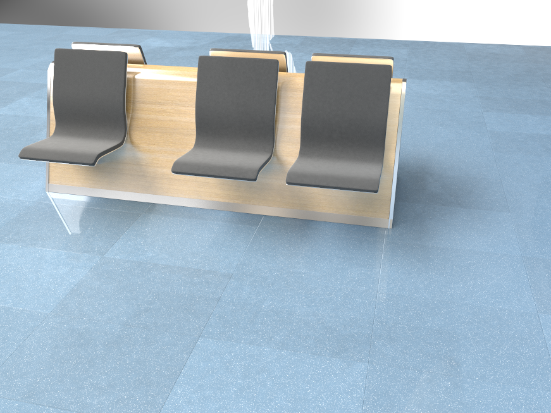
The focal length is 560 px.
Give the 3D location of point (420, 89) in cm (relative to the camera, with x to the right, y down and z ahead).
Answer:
(151, -121, 576)

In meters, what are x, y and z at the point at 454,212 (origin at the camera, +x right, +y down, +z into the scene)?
(1.11, 0.03, 3.45)

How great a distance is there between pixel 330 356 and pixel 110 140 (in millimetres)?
2007

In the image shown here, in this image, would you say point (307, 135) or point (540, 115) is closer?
point (307, 135)

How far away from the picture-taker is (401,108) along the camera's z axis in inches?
125

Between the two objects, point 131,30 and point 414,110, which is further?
point 131,30

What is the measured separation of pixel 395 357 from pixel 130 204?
1.99 metres

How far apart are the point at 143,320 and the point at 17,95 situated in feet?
13.3

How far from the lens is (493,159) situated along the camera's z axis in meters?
4.17

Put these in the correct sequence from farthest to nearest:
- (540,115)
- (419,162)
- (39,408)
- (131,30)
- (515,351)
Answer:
(131,30) → (540,115) → (419,162) → (515,351) → (39,408)

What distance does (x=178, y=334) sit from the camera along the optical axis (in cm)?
250

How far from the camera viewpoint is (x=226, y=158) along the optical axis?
3.22 meters

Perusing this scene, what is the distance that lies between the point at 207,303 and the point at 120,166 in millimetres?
1362

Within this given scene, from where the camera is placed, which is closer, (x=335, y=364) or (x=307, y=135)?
(x=335, y=364)

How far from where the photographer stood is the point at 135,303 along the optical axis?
2.70 meters

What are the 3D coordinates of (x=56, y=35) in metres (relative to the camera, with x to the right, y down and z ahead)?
(-3.28, -2.57, 8.39)

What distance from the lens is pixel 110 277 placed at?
288 centimetres

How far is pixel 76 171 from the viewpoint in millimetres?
3697

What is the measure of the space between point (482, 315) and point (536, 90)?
3.92 meters

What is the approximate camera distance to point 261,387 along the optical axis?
87.5 inches

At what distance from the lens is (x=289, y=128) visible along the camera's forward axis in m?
3.34

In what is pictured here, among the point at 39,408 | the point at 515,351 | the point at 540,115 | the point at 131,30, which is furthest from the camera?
the point at 131,30

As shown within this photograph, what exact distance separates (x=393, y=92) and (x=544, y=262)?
1.23 m
